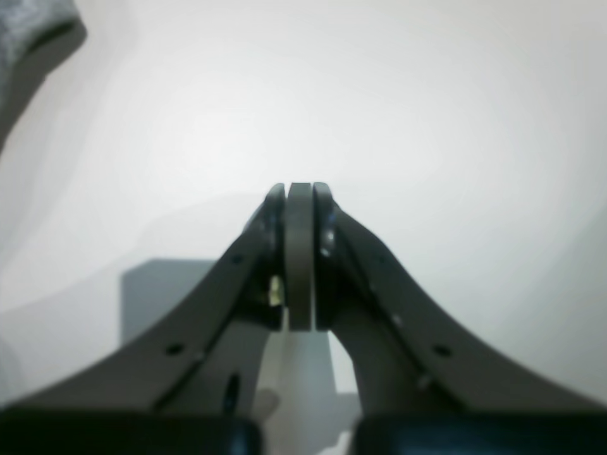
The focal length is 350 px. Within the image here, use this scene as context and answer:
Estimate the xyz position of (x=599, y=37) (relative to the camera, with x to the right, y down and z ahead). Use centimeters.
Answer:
(14.8, -9.5, 16.0)

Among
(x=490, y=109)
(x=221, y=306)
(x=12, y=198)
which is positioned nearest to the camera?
(x=221, y=306)

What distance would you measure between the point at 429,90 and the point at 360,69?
1.18 inches

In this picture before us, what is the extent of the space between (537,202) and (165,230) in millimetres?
159

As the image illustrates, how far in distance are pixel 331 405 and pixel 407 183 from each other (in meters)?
0.090

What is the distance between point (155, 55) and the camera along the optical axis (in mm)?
108

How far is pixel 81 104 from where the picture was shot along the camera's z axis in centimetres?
10.4

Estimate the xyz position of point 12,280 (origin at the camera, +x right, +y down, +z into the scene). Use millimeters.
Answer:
(-80, 15, 102)

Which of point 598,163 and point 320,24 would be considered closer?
point 320,24

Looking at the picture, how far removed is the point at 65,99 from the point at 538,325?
0.209 meters

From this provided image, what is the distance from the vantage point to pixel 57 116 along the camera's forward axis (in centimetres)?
10.3

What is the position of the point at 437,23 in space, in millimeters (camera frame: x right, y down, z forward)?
(53, -81, 133)

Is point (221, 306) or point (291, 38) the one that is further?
point (291, 38)

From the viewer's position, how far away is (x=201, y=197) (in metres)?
0.114

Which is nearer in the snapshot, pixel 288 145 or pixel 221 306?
pixel 221 306

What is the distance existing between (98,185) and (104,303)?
3.5 cm

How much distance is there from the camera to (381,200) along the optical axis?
13.1cm

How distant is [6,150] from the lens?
0.327 ft

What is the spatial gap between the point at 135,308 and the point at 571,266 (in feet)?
0.641

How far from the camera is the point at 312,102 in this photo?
4.79 inches

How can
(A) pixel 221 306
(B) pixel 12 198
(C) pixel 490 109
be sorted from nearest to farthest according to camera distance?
(A) pixel 221 306, (B) pixel 12 198, (C) pixel 490 109

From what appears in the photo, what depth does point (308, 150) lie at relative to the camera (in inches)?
4.82

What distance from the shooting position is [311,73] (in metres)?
0.121
